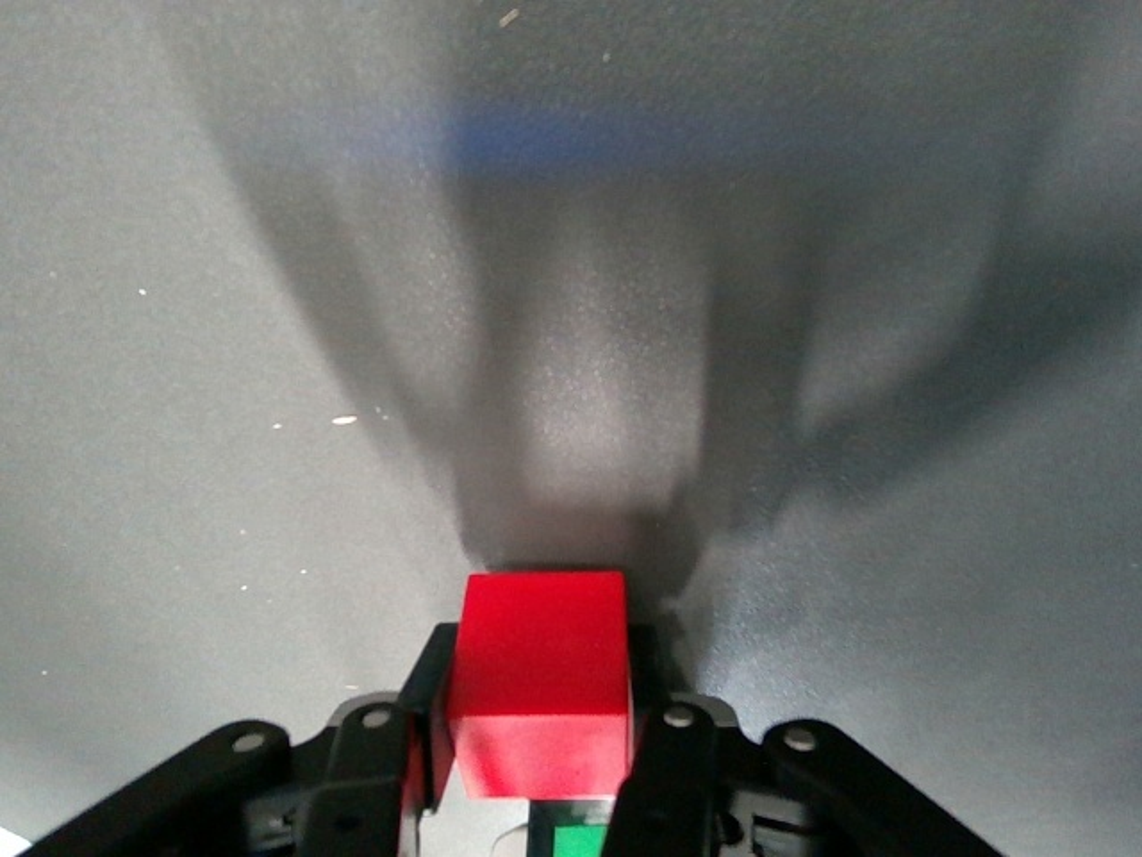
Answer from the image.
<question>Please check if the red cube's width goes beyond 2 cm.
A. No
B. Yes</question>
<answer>B. Yes</answer>
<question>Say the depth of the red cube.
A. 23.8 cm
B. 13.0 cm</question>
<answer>B. 13.0 cm</answer>
